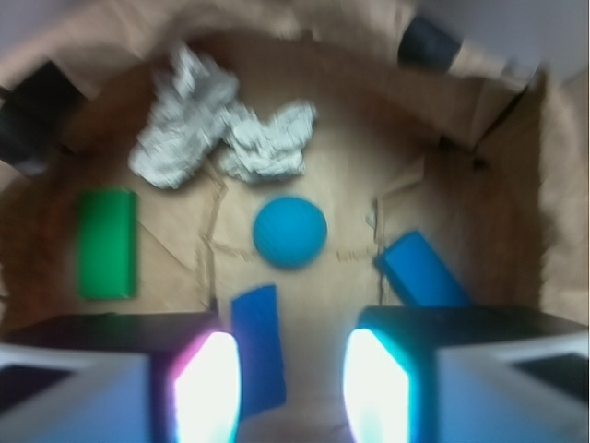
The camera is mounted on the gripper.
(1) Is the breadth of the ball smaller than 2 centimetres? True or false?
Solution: False.
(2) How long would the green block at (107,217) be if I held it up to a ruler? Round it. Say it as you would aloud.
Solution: Six centimetres.
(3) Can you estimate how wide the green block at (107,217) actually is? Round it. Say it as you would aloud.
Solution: Three centimetres.
